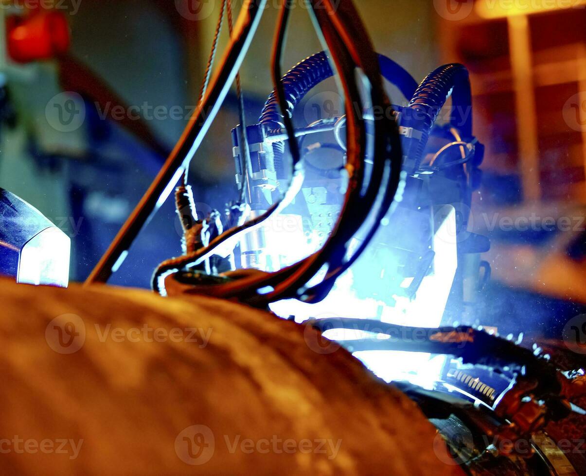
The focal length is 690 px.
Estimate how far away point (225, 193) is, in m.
1.35
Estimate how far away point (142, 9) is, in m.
1.37
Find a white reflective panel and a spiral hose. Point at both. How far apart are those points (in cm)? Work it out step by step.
White reflective panel: at (45, 259), depth: about 101.0 cm
Spiral hose: at (310, 80), depth: about 105.2 cm
Offset across the image: about 47.3 cm
Depth offset = 105.2 - 101.0 = 4.2 cm
Distance = sqrt(offset across the image^2 + depth offset^2) = sqrt(47.3^2 + 4.2^2) = 47.5 cm
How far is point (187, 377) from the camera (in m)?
0.55
